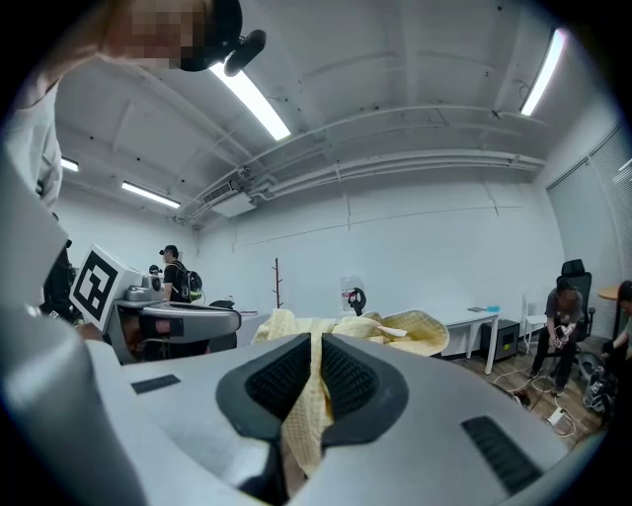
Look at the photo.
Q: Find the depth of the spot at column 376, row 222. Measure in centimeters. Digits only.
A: 203.9
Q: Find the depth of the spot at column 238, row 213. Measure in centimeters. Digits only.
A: 290.0
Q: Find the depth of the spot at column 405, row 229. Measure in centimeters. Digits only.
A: 187.3
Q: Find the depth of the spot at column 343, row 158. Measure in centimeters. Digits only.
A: 231.3
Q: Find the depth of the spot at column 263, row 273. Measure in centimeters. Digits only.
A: 264.1
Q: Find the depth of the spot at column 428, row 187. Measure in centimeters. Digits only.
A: 181.0
